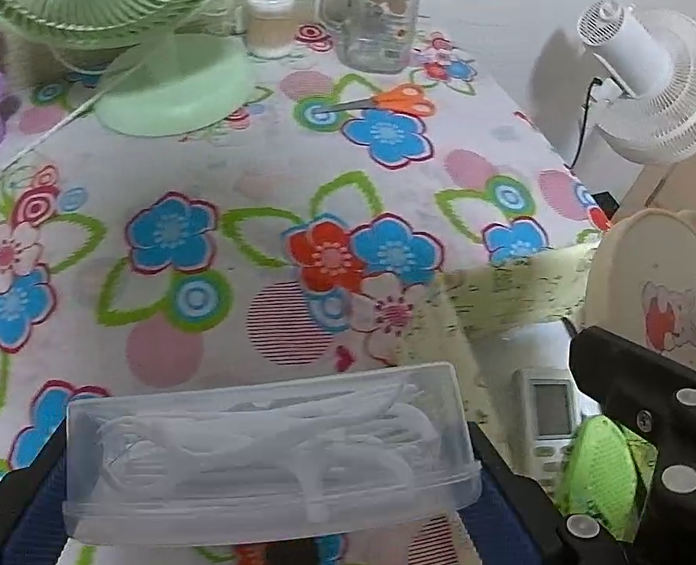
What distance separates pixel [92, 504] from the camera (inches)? 3.3 inches
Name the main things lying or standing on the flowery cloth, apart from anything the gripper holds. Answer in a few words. Green fan, scissors, jar, clear glass mug
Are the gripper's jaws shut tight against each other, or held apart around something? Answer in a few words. Held apart, around a plastic box
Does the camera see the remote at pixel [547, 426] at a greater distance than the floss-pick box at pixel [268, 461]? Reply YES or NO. YES
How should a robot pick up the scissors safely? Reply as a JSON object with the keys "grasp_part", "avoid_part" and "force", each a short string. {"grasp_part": "orange handles", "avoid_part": "metal blades", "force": "gentle but firm"}
